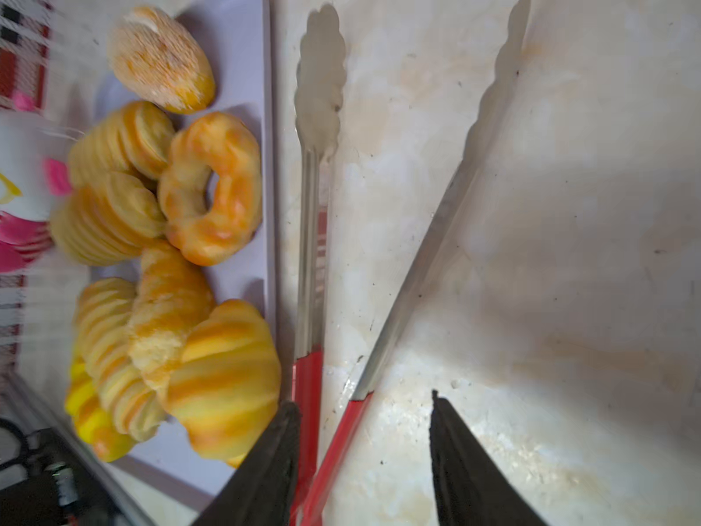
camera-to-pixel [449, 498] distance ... 6.9 cm
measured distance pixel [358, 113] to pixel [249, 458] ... 16.8 cm
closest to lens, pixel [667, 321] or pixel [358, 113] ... Pixel [667, 321]
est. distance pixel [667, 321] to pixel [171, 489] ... 34.4 cm
